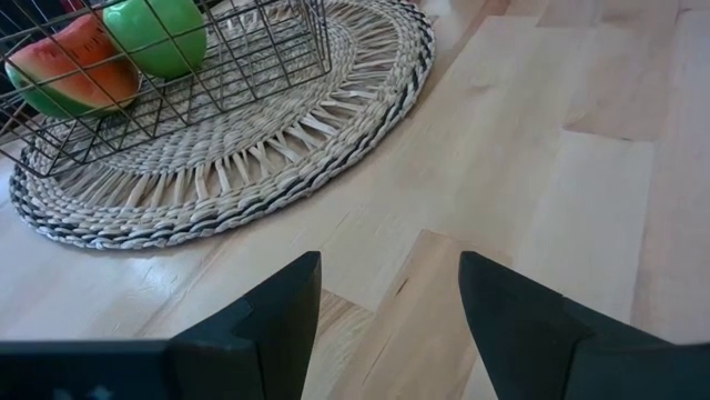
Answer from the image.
Q: Quick sanity check: is the woven tray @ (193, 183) closer than 80 mm to the end effector tips? Answer yes or no.
A: No.
